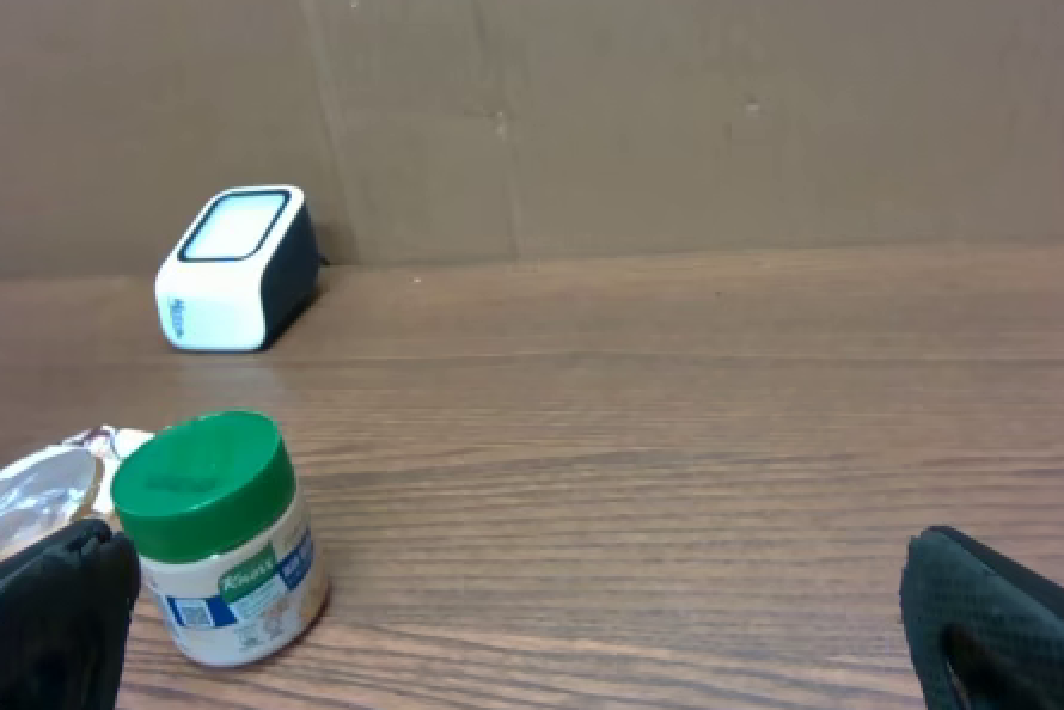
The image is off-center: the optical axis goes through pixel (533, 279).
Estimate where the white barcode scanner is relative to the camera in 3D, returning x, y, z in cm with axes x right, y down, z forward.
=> [-21.4, 0.5, 55.5]
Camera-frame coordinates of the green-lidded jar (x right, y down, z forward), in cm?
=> [-12.4, 7.9, 29.0]
